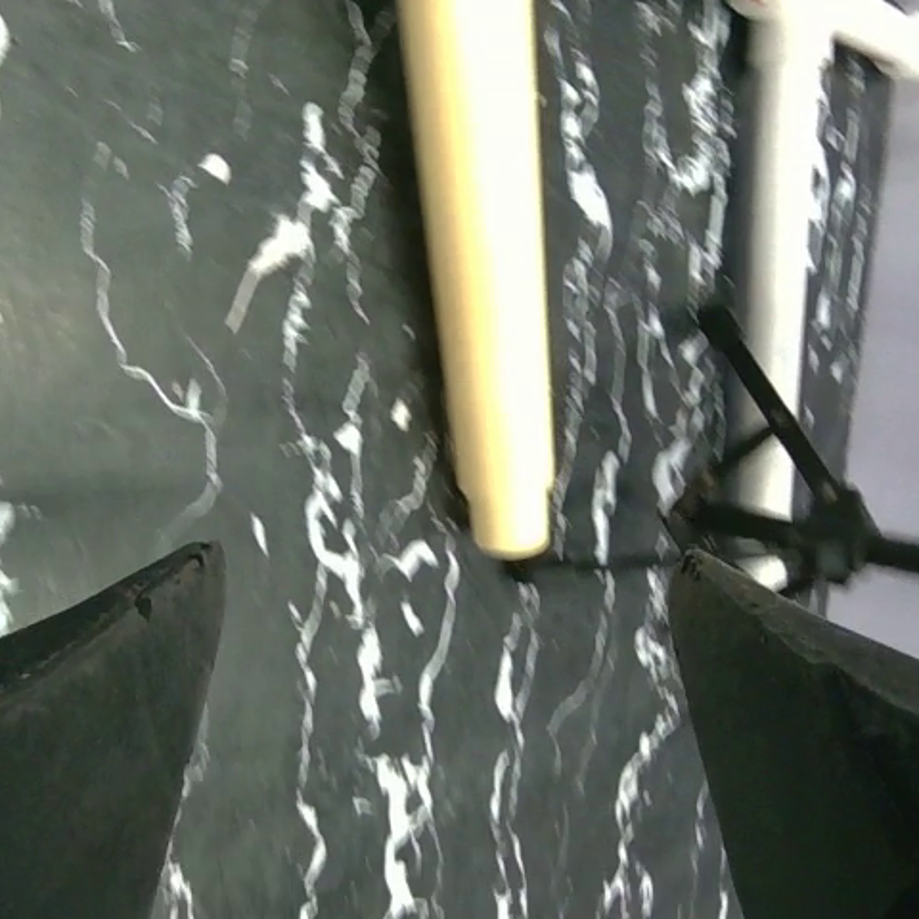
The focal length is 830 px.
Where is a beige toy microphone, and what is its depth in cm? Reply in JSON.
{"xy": [468, 37], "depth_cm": 21.8}
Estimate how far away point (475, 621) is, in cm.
30.0
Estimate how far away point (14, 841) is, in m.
0.080
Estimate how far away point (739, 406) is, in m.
0.417
